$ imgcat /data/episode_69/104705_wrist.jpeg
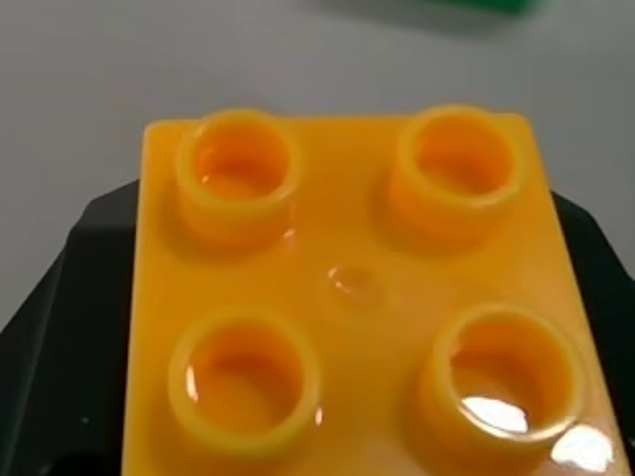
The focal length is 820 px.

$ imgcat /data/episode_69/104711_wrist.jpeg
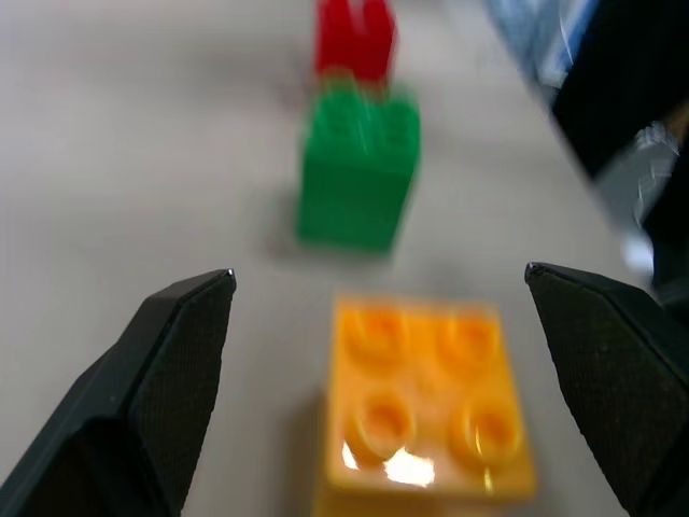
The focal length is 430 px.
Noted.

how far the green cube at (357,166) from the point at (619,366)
Around 3.0in.
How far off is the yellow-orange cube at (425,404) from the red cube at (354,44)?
My estimate is 5.5in.
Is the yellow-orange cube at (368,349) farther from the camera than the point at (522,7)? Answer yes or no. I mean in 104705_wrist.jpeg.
No.
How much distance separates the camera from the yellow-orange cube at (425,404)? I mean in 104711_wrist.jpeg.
3.1in or so.
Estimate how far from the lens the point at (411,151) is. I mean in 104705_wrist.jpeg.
About 2.7in from the camera.
